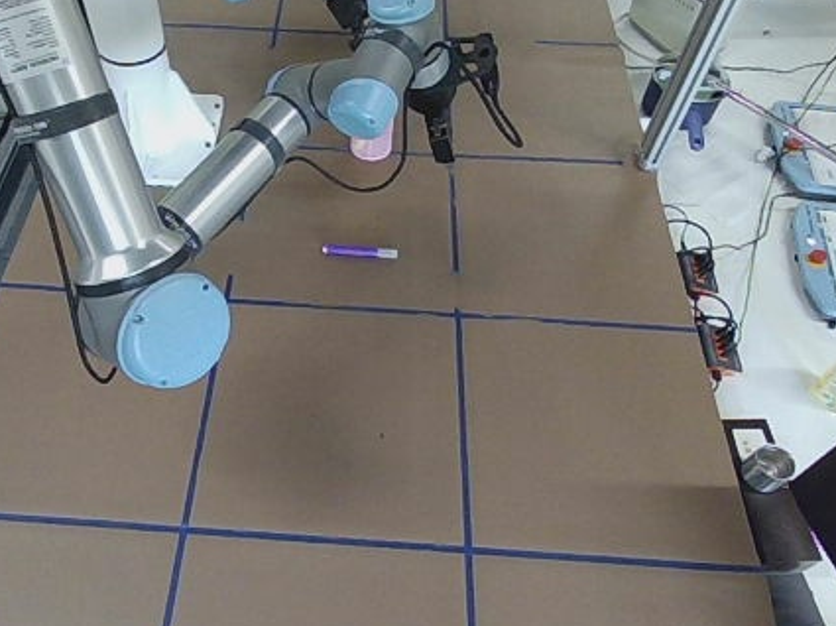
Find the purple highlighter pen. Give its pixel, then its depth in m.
(343, 250), 1.312 m
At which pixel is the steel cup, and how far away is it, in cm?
(768, 469), 108.4 cm
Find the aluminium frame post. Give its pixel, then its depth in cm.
(722, 24), 117.0 cm
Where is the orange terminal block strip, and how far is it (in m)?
(716, 337), 1.294 m
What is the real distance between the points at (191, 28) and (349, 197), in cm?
66.2
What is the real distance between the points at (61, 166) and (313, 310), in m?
0.64
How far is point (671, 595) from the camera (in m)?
0.97
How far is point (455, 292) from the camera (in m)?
1.27
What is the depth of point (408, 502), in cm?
104.4
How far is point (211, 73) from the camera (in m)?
1.62
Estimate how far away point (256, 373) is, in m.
1.17
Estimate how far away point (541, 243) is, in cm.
133.7
